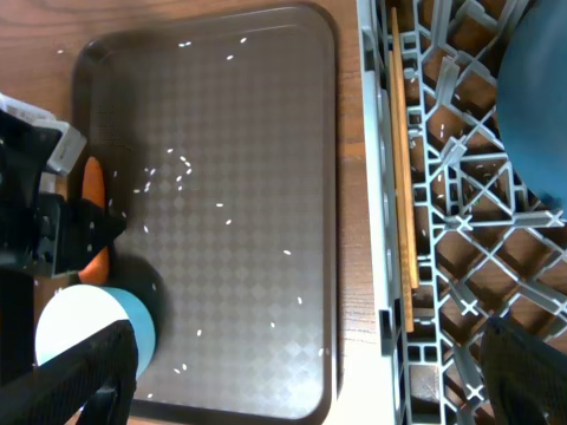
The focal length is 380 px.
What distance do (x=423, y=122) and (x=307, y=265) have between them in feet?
0.539

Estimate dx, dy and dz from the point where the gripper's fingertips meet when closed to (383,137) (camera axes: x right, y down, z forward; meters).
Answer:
(0.067, -0.089, 0.182)

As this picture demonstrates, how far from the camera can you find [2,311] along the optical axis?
0.432 metres

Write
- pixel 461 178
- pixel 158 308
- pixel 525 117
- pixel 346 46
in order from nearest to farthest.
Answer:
1. pixel 525 117
2. pixel 461 178
3. pixel 346 46
4. pixel 158 308

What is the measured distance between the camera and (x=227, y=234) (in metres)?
0.389

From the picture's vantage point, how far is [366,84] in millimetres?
253

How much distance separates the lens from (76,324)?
39.7cm

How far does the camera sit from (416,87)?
0.328 metres

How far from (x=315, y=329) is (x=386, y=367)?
0.395 feet

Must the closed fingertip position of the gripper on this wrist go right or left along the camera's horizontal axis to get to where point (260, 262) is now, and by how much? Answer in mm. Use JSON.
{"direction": "left", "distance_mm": 29}

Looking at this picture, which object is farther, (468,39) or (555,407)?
(468,39)

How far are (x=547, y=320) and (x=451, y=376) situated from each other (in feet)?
0.295

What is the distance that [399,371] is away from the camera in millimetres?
283

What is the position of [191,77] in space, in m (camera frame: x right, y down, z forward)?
(-0.095, -0.142, 0.409)

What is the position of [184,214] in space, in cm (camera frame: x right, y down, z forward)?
(-10.1, 0.2, 40.5)

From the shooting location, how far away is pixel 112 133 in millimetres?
439

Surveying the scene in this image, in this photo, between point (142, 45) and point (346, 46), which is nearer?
point (346, 46)

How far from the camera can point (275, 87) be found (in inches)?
14.87

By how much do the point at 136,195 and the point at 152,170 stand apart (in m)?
0.033

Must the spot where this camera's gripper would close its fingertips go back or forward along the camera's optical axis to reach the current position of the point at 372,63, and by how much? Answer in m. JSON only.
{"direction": "forward", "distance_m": 0.167}

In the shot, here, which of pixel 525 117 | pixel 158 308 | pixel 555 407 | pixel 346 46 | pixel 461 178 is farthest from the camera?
pixel 158 308

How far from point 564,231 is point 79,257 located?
0.409 meters

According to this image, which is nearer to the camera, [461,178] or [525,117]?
[525,117]

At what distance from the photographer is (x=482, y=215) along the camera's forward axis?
1.007 feet

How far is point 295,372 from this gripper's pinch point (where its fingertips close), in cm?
29.0

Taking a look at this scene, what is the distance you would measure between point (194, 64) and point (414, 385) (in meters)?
0.379

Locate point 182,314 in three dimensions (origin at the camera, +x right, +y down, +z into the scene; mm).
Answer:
(-103, 105, 402)
